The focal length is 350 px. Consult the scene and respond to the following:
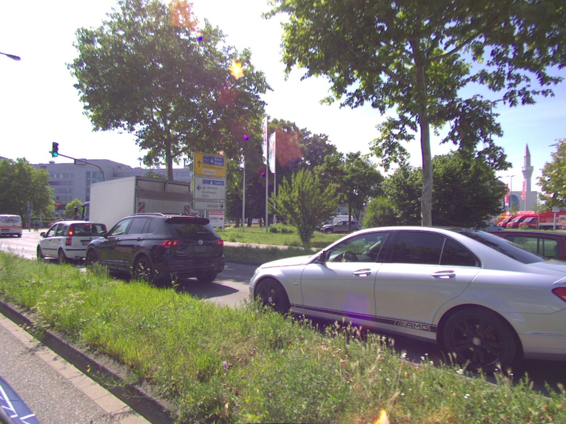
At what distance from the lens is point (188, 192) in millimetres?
15255

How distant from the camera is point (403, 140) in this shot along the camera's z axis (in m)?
14.4

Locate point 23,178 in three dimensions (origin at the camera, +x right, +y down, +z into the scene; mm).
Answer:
(-57697, -7225, 77557)

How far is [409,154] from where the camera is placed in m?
14.8

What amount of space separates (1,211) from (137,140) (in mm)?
74683

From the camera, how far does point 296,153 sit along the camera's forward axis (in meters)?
57.9

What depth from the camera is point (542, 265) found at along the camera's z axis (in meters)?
3.22

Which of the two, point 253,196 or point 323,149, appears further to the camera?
point 323,149

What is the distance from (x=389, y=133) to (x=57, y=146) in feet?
60.8

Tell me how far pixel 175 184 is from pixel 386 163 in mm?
9099

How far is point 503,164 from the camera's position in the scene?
12.7 m

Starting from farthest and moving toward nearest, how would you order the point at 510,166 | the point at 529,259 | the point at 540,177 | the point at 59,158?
the point at 540,177, the point at 59,158, the point at 510,166, the point at 529,259

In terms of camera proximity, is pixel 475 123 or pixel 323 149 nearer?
pixel 475 123

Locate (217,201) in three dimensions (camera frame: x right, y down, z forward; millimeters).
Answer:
(-3495, -557, 18678)

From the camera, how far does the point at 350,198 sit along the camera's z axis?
28.3m

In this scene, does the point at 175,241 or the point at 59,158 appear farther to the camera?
the point at 59,158

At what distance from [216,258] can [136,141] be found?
17.0 meters

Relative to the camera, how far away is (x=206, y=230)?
7.92m

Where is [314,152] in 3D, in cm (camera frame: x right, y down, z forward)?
(701, -1283, 7871)

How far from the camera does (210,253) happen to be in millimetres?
7898

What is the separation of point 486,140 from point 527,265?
11.7 meters

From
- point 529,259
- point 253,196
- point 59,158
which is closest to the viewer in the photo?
point 529,259

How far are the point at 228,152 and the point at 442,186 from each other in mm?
11003
